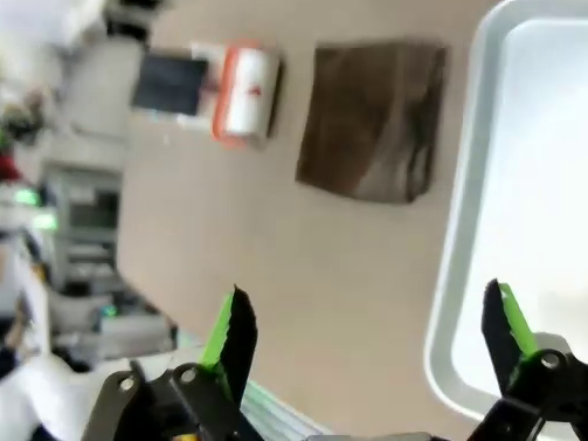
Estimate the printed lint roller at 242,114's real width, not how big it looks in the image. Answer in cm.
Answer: 6.9 cm
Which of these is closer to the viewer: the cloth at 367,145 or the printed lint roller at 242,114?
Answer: The cloth
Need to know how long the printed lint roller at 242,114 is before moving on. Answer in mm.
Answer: 128 mm
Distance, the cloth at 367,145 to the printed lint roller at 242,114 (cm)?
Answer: 17.1 cm
